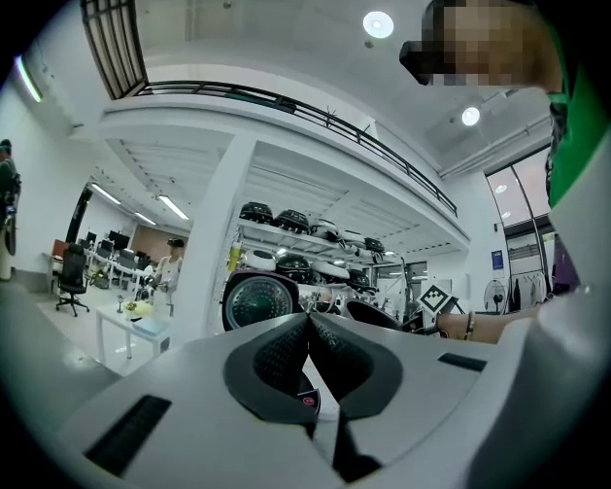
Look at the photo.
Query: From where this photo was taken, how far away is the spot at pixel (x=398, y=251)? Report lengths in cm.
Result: approx. 466.2 cm
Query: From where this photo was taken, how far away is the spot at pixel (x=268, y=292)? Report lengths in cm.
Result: approx. 50.6 cm
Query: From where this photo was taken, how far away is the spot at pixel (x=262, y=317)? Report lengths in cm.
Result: approx. 49.3 cm
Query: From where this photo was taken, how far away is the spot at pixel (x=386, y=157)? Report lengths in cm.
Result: approx. 230.8 cm
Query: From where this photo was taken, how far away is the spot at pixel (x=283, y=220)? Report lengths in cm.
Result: approx. 124.7 cm
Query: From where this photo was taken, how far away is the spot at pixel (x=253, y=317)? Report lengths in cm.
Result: approx. 48.0 cm
